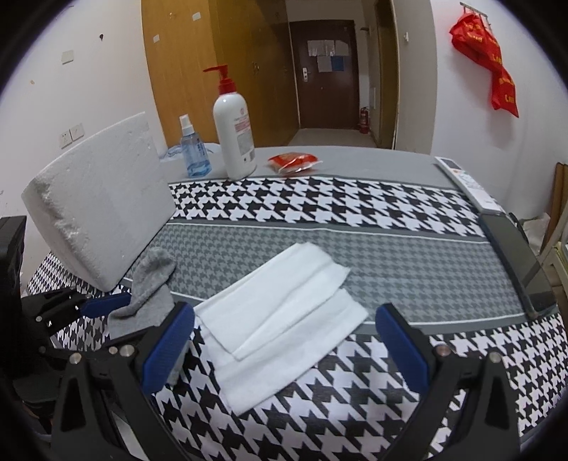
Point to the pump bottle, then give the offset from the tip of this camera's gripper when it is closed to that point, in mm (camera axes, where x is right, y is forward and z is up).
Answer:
(234,131), offset (-77, 168, 205)

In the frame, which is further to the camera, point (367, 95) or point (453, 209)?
point (367, 95)

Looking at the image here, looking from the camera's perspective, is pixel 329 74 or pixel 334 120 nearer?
pixel 329 74

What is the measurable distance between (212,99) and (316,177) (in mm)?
1273

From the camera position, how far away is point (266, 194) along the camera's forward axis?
0.303m

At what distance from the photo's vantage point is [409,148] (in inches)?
51.96

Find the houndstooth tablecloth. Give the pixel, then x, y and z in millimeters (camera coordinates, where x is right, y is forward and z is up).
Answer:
(355, 209), at (86, 253, 39)

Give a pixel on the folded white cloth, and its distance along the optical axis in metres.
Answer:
(284, 319), 0.154 metres

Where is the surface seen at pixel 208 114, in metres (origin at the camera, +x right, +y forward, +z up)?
(-0.514, 1.223, 0.859)

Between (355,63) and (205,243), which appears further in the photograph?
(355,63)

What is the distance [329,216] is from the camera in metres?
0.247

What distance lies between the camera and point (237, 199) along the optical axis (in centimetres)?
30.3

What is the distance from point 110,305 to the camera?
14.9 cm

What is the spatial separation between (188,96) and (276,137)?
1284mm

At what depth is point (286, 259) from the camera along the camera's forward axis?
19.4 cm

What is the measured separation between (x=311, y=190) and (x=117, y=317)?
0.287m

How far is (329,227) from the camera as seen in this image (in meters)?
0.232

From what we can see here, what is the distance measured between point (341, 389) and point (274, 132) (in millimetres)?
2468

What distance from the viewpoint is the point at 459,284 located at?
0.153 m

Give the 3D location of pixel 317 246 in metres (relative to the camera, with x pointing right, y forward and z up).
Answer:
(0.030, 0.198, -0.005)
